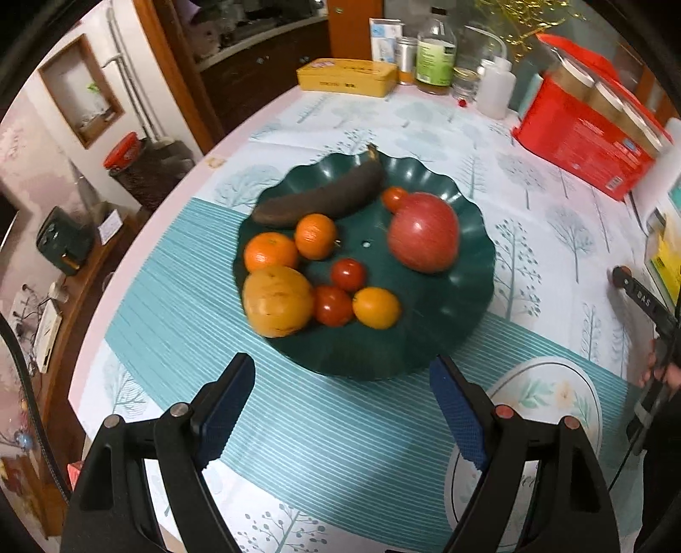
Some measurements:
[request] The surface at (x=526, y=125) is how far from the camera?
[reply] Close to 27.9 centimetres.
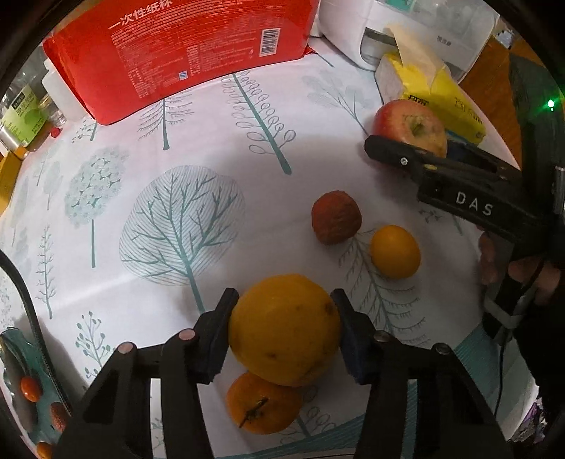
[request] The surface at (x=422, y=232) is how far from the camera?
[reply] Close to 14.9 centimetres.
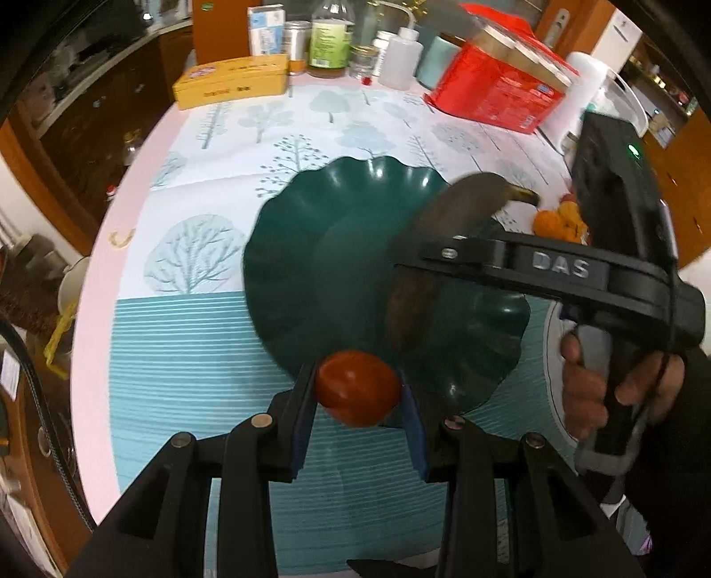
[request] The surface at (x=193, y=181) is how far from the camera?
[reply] Close to 23.5 centimetres.
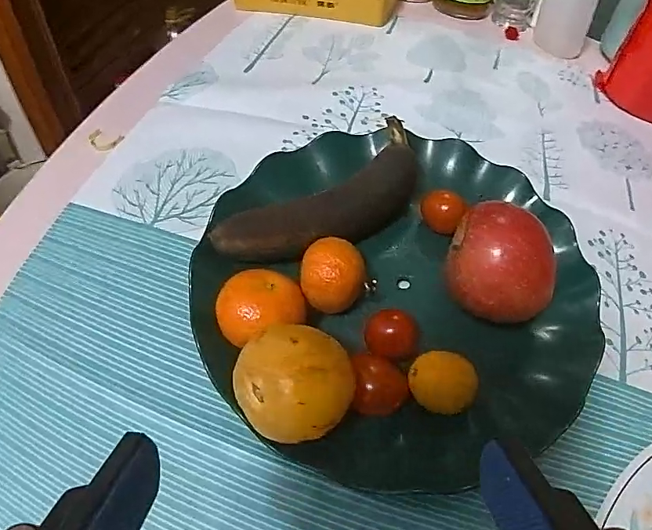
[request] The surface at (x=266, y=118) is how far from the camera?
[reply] Close to 38.1 centimetres.
